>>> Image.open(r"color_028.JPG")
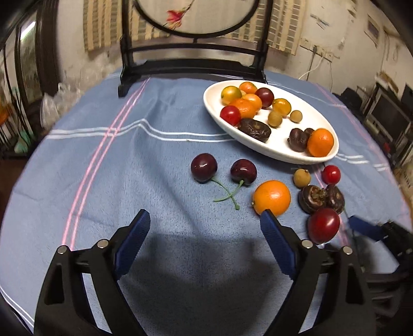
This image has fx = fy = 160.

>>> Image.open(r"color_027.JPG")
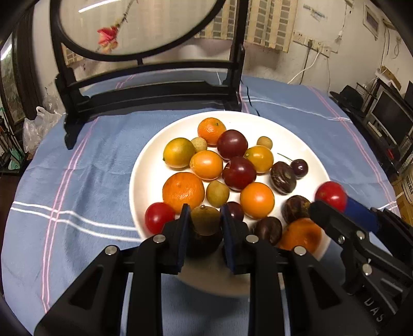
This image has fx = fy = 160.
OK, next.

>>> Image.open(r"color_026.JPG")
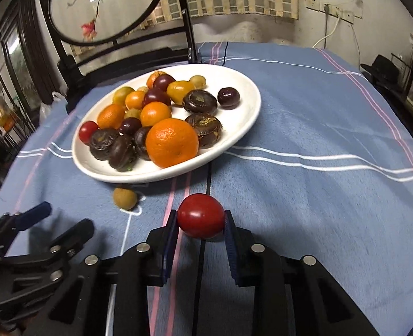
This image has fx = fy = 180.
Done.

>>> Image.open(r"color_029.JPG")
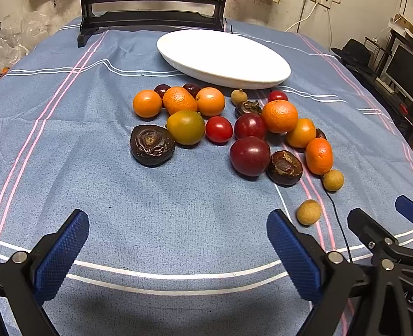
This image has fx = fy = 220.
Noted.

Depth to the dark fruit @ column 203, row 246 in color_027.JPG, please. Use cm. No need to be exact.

Roughly 13cm.

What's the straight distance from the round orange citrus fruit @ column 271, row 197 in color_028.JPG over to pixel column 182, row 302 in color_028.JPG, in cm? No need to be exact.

Roughly 12cm.

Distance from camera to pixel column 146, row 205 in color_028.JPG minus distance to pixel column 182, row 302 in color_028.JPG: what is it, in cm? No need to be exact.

About 5cm further away.

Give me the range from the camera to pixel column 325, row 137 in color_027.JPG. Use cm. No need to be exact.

It's 28cm away.

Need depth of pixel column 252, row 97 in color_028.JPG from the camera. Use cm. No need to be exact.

Estimated at 24cm.

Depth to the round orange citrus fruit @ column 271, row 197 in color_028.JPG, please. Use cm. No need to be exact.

Maybe 13cm.

